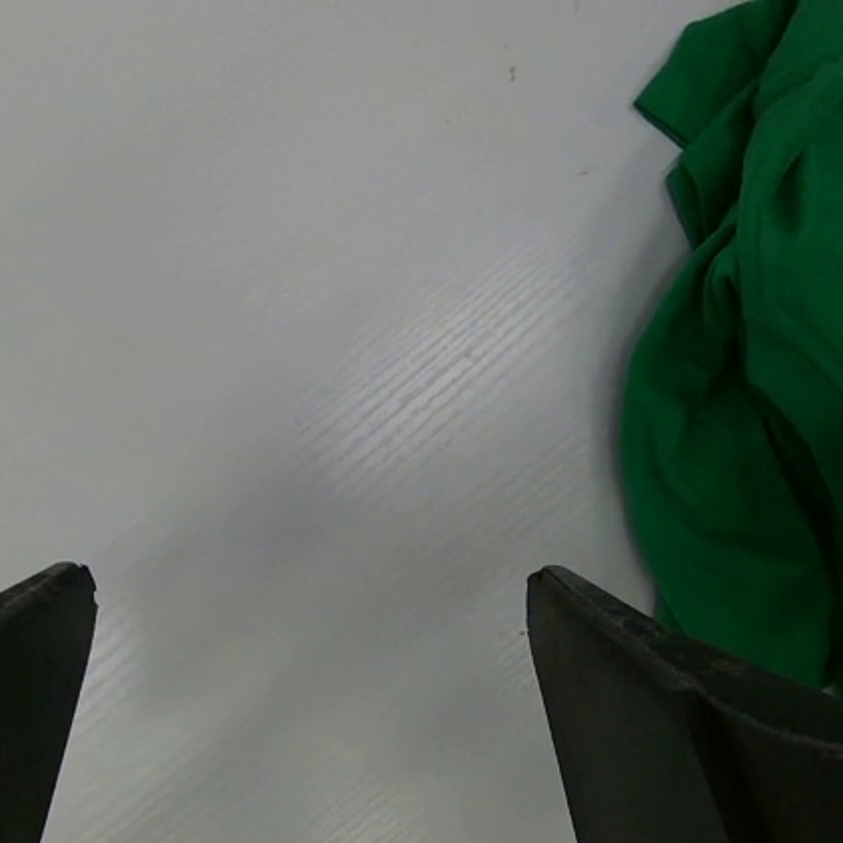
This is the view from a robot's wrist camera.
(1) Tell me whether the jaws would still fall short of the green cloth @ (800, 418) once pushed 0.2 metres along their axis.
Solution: No.
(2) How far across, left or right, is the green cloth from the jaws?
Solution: Right: 0.167 metres.
